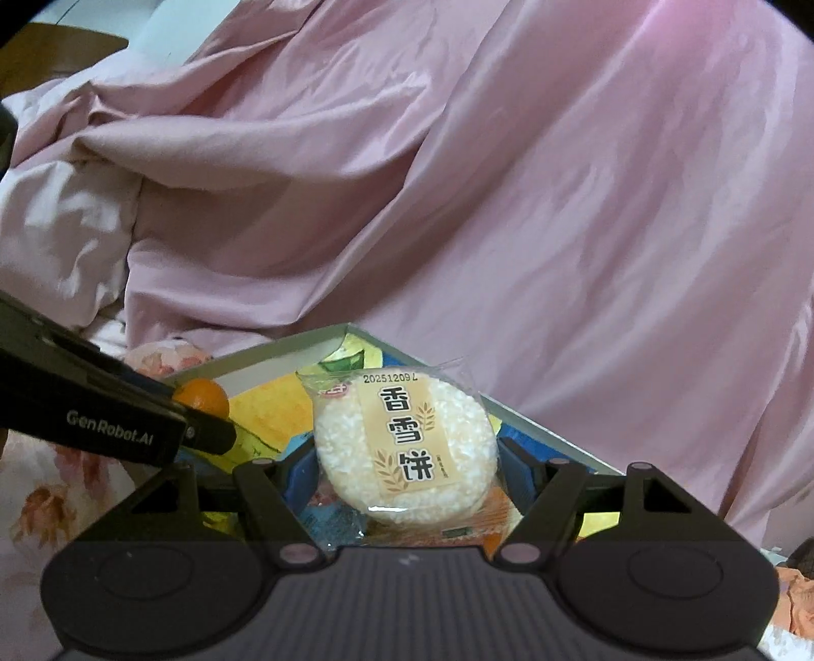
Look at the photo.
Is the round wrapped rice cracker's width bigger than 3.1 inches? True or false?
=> false
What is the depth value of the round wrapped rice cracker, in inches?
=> 4.8 inches
